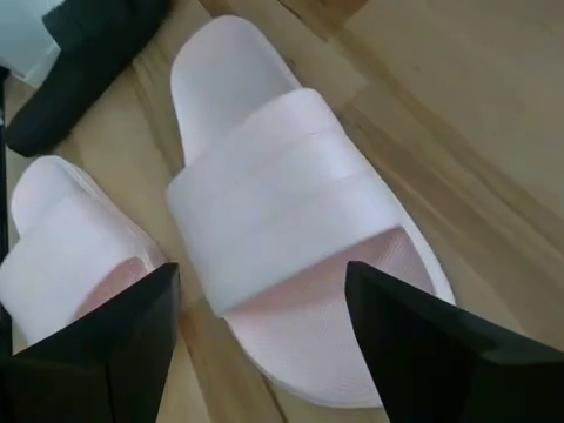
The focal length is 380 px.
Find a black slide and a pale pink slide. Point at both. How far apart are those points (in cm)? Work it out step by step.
Black slide: at (102, 29), depth ≈ 35.0 cm
Pale pink slide: at (286, 206), depth ≈ 15.4 cm
Difference across the image ≈ 21.9 cm
Depth difference = 35.0 - 15.4 = 19.6 cm
Total distance = √(difference across the image² + depth difference²) = √(21.9² + 19.6²) = 29.4 cm
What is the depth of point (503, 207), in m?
0.156
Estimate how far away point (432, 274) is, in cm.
15.6
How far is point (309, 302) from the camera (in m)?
0.184
